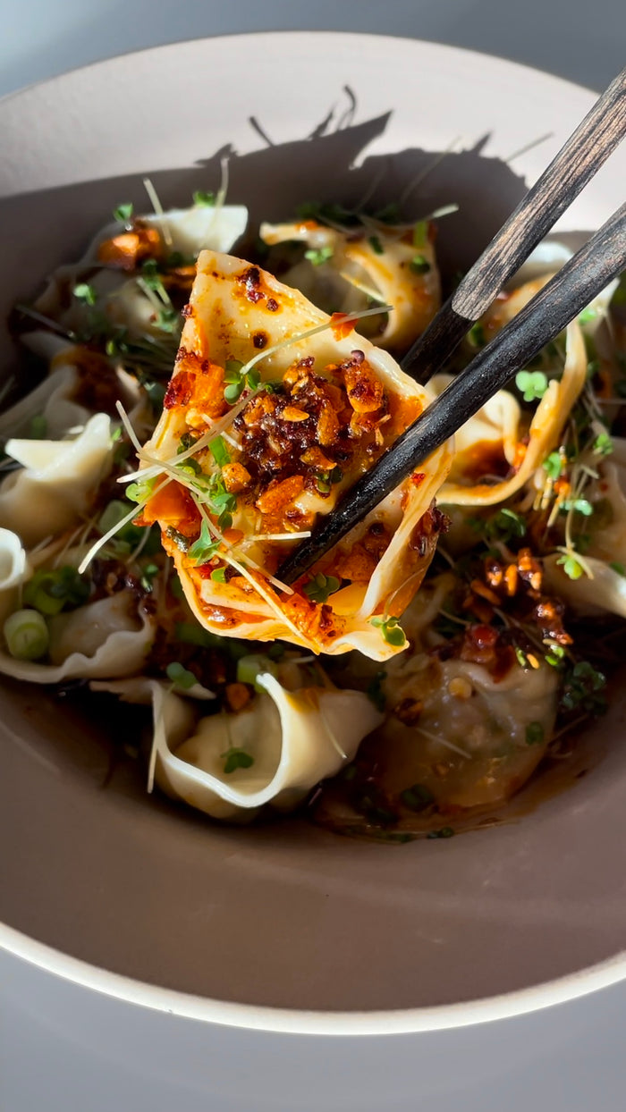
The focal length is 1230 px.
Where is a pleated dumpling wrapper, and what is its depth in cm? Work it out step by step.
Pixel: (286, 468)
Edge pixels: (226, 255), (336, 652)
Apparent span = √((336 - 226)² + (652 - 255)²) = 412 px
Real span ≈ 7.0 cm
Distance = focal length · real span / apparent span = 1230 · 7.0 / 412 = 20.9 cm
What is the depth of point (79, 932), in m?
0.208
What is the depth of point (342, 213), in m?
0.274
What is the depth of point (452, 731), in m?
0.254
